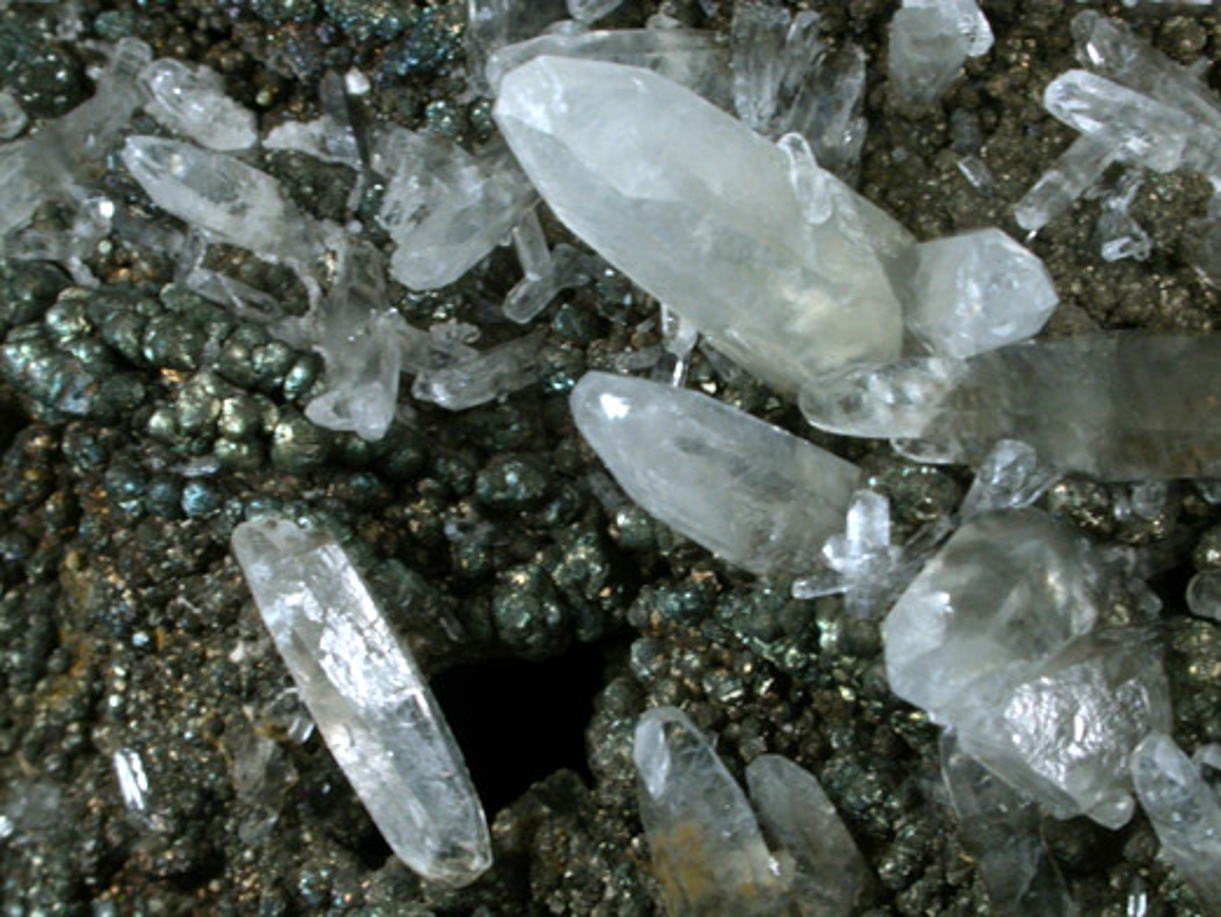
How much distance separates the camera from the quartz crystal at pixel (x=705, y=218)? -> 80 millimeters
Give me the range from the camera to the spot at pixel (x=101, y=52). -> 93 millimeters
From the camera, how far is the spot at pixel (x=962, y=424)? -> 81 millimeters
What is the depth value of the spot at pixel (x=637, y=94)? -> 81 millimeters
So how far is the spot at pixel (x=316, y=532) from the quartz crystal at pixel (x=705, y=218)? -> 17 millimeters
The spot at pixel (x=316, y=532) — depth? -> 85 millimeters
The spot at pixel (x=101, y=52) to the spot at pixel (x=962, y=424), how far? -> 35 millimeters
